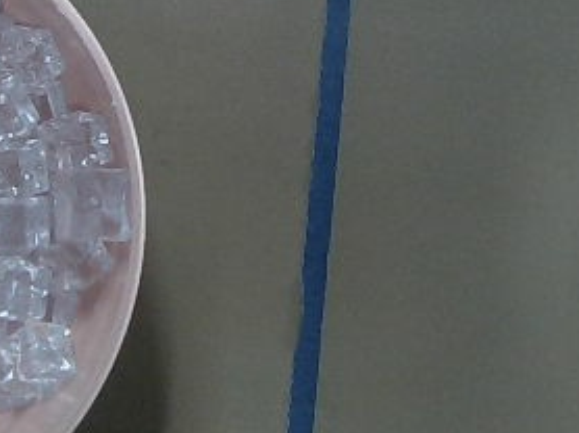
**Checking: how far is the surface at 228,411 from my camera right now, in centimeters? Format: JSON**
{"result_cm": 38.5}

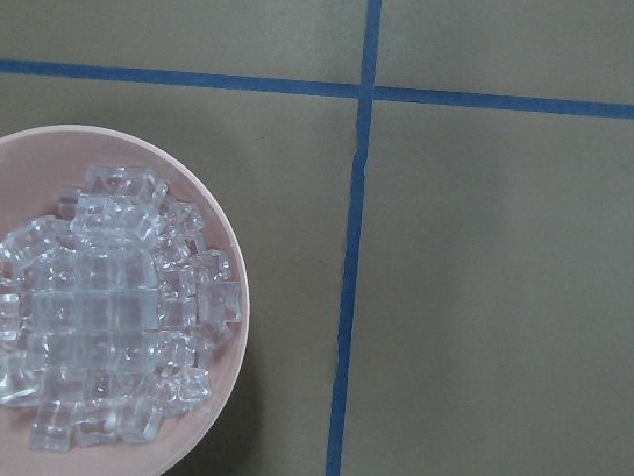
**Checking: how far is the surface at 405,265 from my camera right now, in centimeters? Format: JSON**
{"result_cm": 37.8}

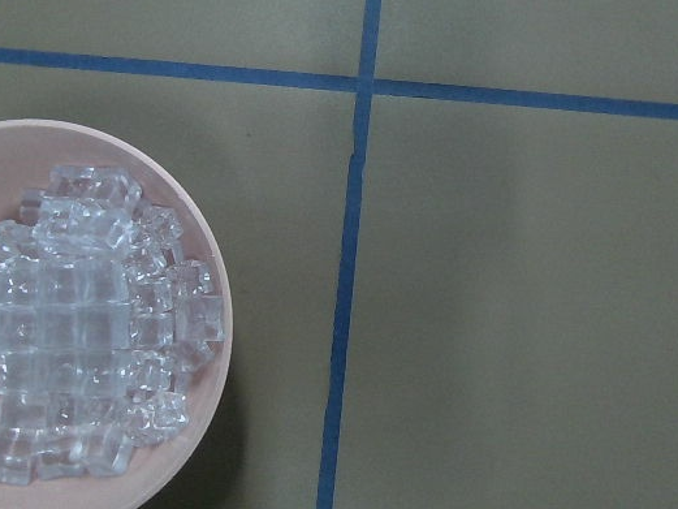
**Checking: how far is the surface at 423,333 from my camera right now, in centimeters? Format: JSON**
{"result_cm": 37.9}

